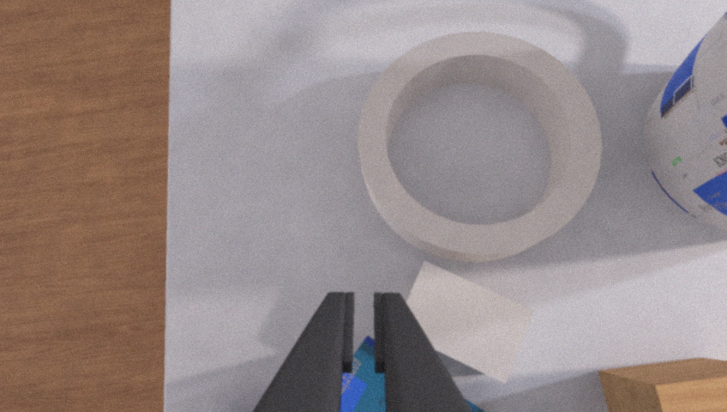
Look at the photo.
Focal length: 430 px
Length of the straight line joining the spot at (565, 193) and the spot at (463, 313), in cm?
6.3 centimeters.
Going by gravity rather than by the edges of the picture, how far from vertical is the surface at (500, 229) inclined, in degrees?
90 deg.
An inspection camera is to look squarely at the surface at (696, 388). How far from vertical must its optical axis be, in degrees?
0 deg.
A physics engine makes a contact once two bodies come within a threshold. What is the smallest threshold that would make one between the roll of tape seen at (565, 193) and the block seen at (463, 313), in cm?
0.8 centimeters.
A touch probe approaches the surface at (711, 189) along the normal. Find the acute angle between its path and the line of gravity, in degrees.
82 deg.
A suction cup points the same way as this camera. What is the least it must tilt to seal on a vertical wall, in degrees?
75 deg.
